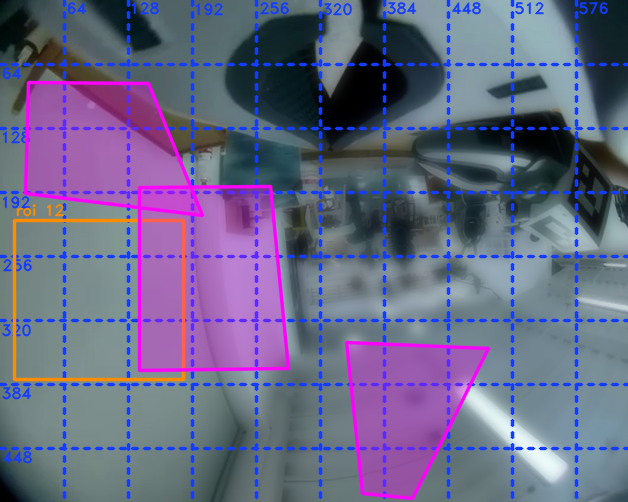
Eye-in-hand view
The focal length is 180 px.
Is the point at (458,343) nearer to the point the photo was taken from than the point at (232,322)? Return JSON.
{"answer": false}
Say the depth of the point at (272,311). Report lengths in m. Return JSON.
{"answer_m": 2.17}
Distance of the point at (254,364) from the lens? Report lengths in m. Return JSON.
{"answer_m": 1.34}
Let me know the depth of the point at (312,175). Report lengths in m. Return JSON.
{"answer_m": 2.03}
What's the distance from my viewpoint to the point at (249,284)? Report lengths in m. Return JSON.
{"answer_m": 1.54}
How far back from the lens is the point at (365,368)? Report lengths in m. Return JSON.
{"answer_m": 2.29}
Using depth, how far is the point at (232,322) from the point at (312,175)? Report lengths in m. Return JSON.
{"answer_m": 1.74}
